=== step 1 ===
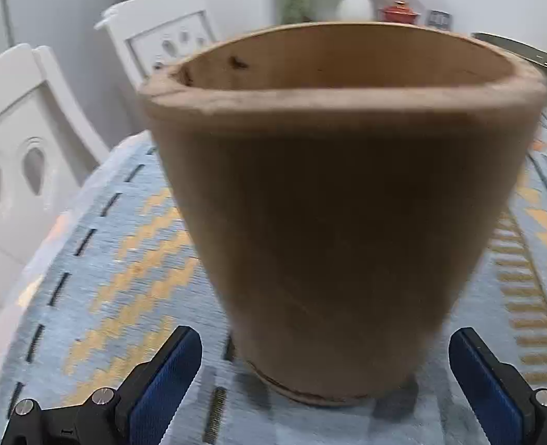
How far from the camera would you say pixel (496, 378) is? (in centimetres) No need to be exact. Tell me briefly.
Pixel (496, 378) sits 7 cm from the camera.

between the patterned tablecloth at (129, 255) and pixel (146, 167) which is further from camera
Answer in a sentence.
From the camera's viewpoint, the farther of the patterned tablecloth at (129, 255) and pixel (146, 167) is pixel (146, 167).

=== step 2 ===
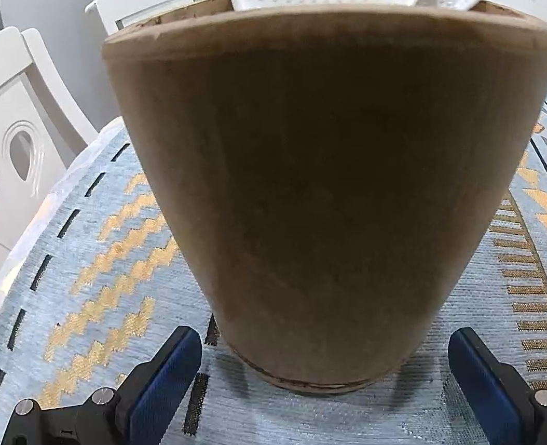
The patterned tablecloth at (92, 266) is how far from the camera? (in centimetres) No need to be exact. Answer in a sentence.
The camera depth at the patterned tablecloth at (92, 266) is 17 cm.

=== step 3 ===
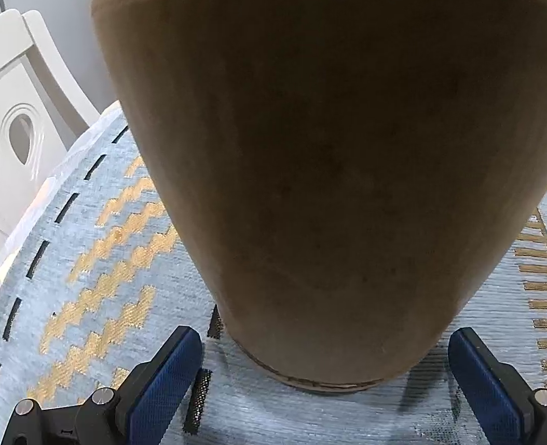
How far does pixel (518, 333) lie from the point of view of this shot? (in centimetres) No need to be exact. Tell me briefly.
From the lens, pixel (518, 333) is about 11 cm away.

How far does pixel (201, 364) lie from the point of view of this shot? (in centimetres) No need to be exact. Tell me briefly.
Along the camera's viewing axis, pixel (201, 364) is 12 cm out.

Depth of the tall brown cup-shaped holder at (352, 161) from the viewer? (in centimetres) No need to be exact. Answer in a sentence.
The estimated depth of the tall brown cup-shaped holder at (352, 161) from the camera is 4 cm.

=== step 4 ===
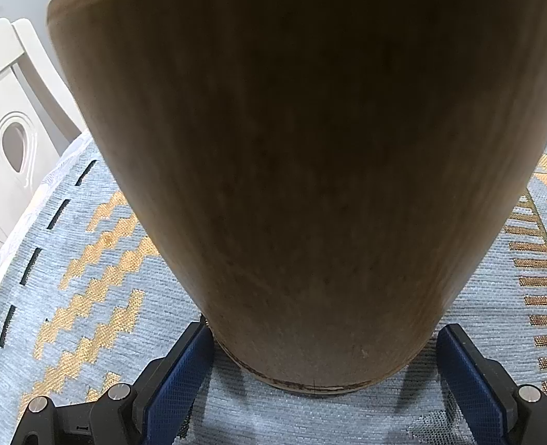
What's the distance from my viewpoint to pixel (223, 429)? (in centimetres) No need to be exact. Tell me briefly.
Looking through the camera, pixel (223, 429) is about 9 cm away.

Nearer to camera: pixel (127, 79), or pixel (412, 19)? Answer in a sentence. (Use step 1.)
Of pixel (127, 79) and pixel (412, 19), the lower depth value goes to pixel (127, 79).

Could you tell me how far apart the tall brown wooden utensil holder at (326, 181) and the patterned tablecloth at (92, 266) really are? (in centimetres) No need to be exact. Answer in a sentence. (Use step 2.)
The tall brown wooden utensil holder at (326, 181) and the patterned tablecloth at (92, 266) sit about 18 cm from each other.

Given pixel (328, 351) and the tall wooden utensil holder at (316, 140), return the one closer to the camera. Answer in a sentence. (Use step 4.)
Comparing how far pixel (328, 351) and the tall wooden utensil holder at (316, 140) are from the camera, the nearer is the tall wooden utensil holder at (316, 140).

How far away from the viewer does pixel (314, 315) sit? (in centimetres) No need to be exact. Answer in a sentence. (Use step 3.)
Relative to the camera, pixel (314, 315) sits at a depth of 7 cm.

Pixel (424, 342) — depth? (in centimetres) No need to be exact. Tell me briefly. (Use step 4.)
Pixel (424, 342) appears at a camera distance of 9 cm.

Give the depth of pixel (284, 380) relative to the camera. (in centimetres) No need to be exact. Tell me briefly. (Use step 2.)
The camera sees pixel (284, 380) at a depth of 11 cm.

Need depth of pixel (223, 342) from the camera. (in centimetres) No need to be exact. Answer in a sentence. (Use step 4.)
Seen from the camera, pixel (223, 342) lies at a depth of 10 cm.

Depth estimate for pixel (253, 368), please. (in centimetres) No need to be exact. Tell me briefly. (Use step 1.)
The distance from the camera to pixel (253, 368) is 14 cm.

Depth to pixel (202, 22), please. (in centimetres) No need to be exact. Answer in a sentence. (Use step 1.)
Relative to the camera, pixel (202, 22) sits at a depth of 60 cm.

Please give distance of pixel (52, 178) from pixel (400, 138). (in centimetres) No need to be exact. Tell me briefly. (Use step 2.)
The distance of pixel (52, 178) from pixel (400, 138) is about 38 cm.

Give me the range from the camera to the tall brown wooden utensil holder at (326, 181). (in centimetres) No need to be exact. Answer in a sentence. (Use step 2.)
From where the picture was taken, the tall brown wooden utensil holder at (326, 181) is about 5 cm away.

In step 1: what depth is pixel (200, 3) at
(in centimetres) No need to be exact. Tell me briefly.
The range from the camera to pixel (200, 3) is 59 cm.

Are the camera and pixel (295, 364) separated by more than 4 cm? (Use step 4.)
yes

